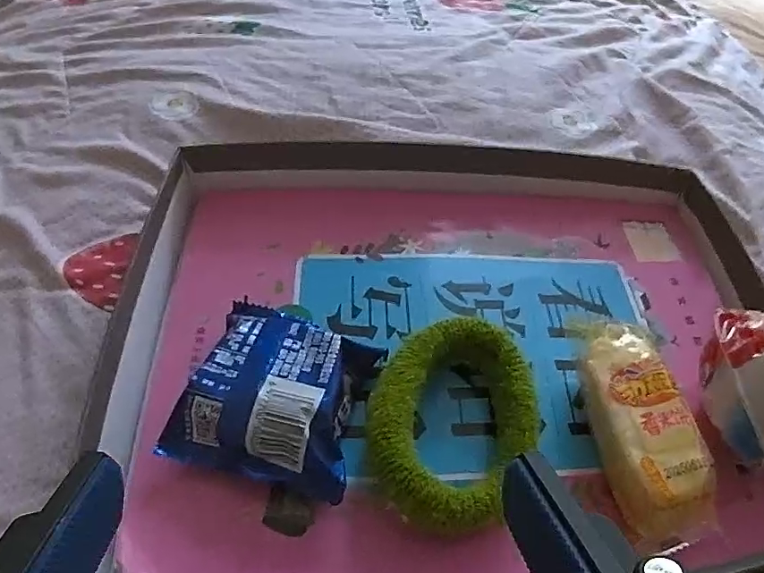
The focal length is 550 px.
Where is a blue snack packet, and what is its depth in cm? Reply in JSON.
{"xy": [264, 412], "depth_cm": 18.7}
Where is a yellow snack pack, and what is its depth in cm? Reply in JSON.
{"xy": [657, 460], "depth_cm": 16.4}
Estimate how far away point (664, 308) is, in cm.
24.0
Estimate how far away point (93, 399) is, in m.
0.190
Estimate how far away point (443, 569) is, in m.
0.173
